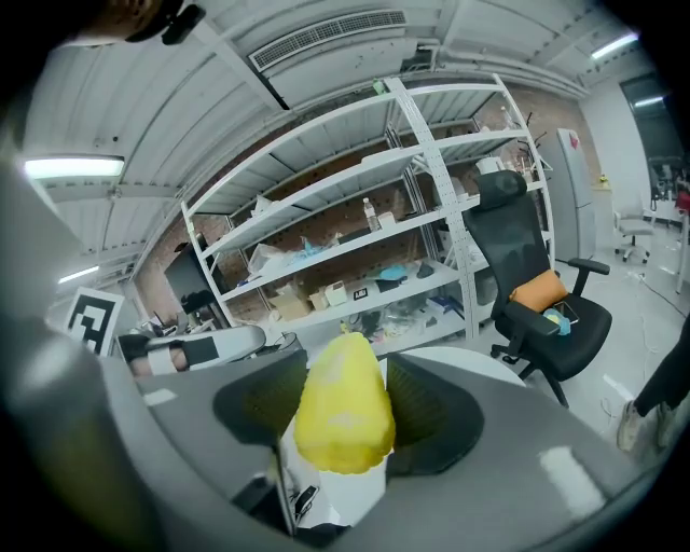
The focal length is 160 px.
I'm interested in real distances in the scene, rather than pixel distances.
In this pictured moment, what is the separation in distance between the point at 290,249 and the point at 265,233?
1.033 ft

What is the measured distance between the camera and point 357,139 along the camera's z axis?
117.3 cm

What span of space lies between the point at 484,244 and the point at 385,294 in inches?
26.03

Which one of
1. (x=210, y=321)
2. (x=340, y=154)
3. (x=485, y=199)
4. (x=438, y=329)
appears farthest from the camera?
(x=210, y=321)

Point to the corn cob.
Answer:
(342, 415)

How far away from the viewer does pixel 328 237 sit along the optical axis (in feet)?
5.29

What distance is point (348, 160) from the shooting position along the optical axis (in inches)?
53.18

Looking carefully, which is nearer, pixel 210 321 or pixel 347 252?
pixel 347 252

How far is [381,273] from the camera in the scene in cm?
120.1

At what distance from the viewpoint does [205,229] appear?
69.35 inches

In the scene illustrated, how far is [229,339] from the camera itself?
0.370 ft

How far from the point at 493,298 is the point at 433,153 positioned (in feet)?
3.71

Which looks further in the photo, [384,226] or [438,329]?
[438,329]

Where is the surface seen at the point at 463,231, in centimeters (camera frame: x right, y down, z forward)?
(71.8, -26.5, 86.8)

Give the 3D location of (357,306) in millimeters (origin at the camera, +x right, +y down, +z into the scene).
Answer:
(70, 225, 1099)

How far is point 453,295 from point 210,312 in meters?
2.90

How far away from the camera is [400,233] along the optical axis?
4.905 ft

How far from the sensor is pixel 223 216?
1664 millimetres
